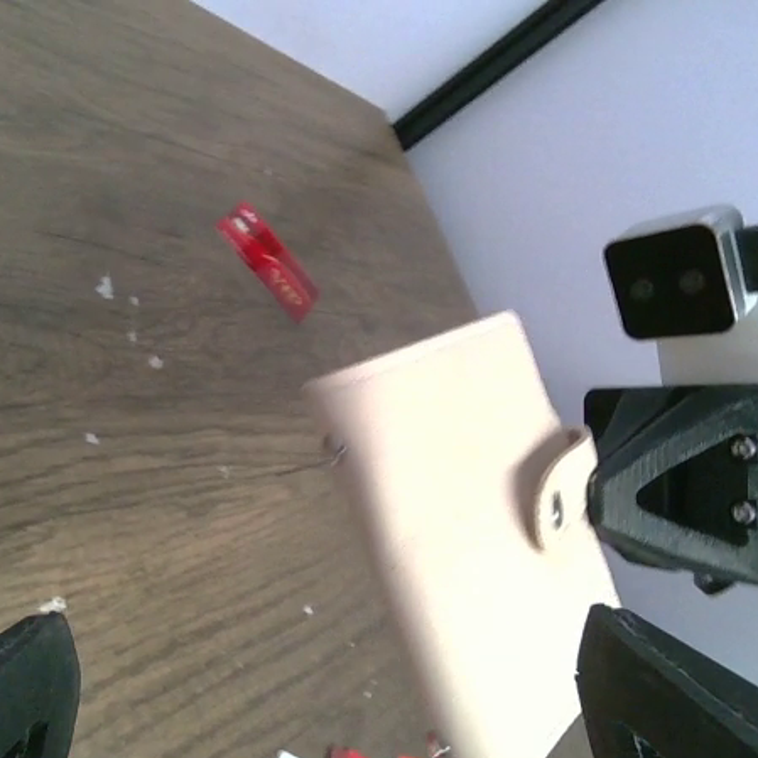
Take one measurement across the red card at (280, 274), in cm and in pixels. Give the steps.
True size ≈ 8.7 cm
Opposite edges: (230, 212), (310, 310)
Apparent size = √((310 − 230)² + (310 − 212)²) = 127 px
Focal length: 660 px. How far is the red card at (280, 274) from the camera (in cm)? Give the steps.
Distance from the camera = focal length × true size ÷ apparent size = 660 × 8.7 ÷ 127 = 45.2 cm
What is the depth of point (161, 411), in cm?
33.0
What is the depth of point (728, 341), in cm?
24.5
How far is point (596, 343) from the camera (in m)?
0.722
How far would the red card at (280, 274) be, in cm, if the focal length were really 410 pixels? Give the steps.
Distance from the camera = focal length × true size ÷ apparent size = 410 × 8.7 ÷ 127 = 28.1 cm
